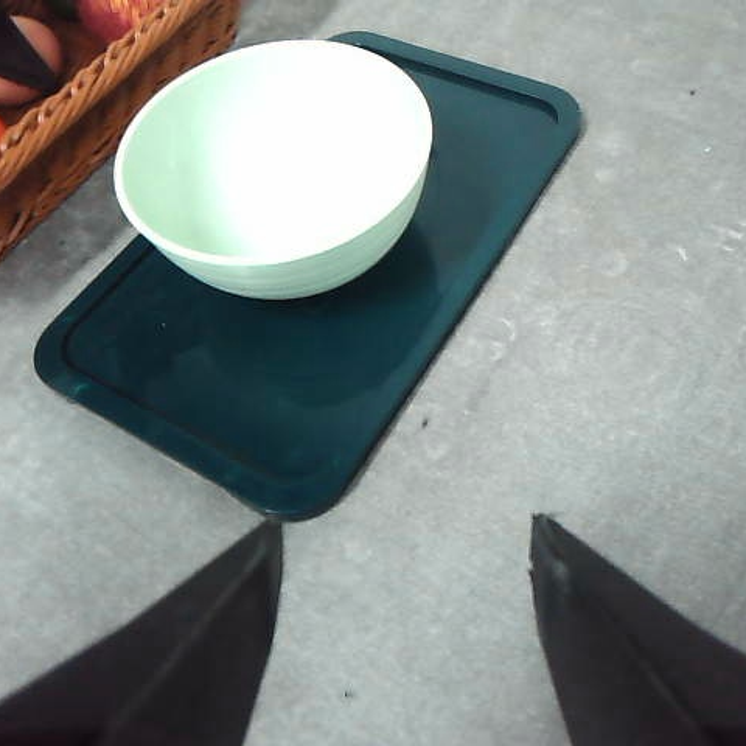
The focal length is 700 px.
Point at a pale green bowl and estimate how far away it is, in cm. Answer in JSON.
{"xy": [271, 170], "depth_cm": 35.1}
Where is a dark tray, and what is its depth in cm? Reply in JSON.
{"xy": [268, 395], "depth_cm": 30.1}
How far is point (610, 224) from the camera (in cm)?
33.9
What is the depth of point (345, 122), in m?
0.340
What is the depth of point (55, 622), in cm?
26.4
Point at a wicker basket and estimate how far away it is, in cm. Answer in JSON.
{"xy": [56, 139], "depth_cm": 33.7}
